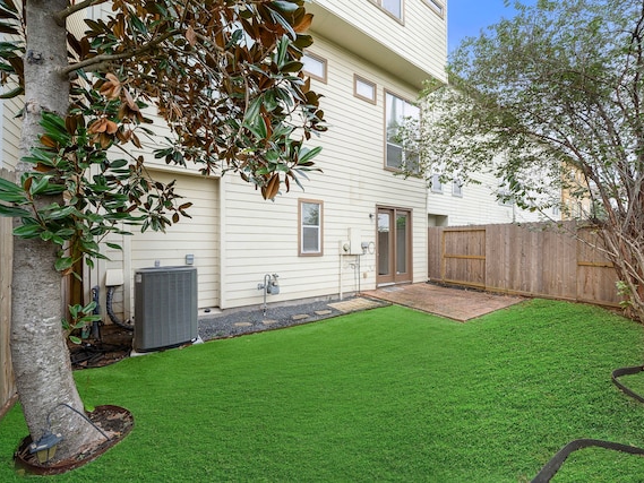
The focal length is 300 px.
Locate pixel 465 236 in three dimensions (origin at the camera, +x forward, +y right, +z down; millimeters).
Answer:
(8204, 3897, -119)

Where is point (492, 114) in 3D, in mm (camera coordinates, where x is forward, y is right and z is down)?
(5082, 2870, -2127)

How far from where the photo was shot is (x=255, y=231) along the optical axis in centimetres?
576

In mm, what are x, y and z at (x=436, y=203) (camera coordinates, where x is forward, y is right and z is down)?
(10228, 3862, -1296)

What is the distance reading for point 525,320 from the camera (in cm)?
485

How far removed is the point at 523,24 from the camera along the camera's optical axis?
4.53 m

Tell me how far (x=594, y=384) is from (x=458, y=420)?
1553 mm

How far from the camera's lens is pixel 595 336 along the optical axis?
4.04m

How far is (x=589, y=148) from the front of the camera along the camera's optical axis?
3.81 m

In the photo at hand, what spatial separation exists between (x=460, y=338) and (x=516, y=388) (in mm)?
1379

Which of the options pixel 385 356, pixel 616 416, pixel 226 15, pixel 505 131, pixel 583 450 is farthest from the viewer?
pixel 505 131

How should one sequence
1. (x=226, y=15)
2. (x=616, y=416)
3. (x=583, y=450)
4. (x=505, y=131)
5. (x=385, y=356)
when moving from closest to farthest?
1. (x=226, y=15)
2. (x=583, y=450)
3. (x=616, y=416)
4. (x=385, y=356)
5. (x=505, y=131)

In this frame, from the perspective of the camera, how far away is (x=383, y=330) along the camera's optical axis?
180 inches

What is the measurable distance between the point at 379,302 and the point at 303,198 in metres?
2.73

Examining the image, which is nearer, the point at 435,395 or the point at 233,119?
the point at 233,119

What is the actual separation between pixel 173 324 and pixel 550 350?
15.2 feet

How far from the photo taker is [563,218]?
21.3 ft

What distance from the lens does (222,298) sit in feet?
17.5

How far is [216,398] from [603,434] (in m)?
2.93

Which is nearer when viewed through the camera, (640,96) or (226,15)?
(226,15)

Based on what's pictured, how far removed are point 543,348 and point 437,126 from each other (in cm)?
484

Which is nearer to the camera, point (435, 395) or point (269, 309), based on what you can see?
point (435, 395)

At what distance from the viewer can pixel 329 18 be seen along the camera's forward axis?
6.08 metres
